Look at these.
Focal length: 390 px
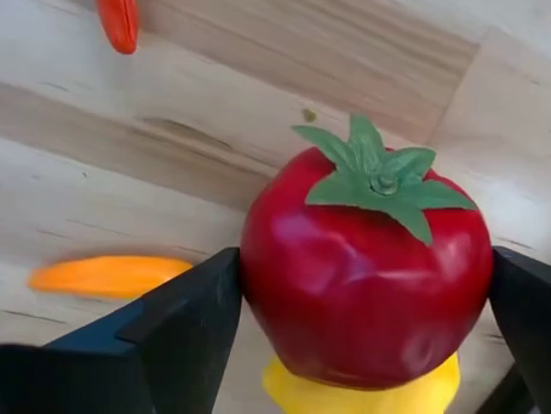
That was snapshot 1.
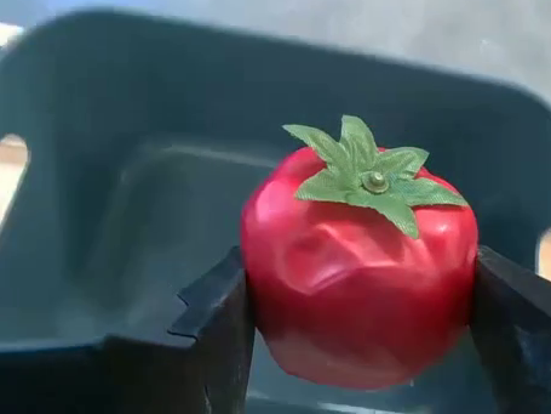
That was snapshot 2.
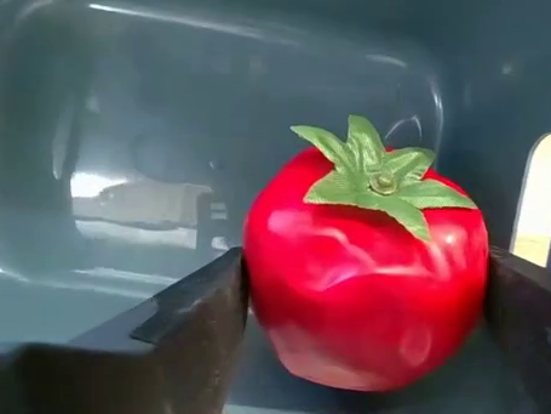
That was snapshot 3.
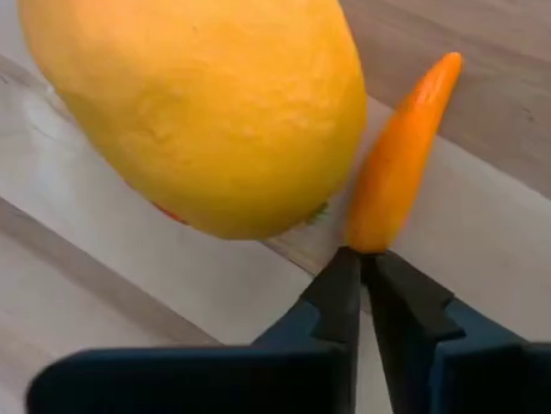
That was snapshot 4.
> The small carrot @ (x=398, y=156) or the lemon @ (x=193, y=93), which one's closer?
lemon
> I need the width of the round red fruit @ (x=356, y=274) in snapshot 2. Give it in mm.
55
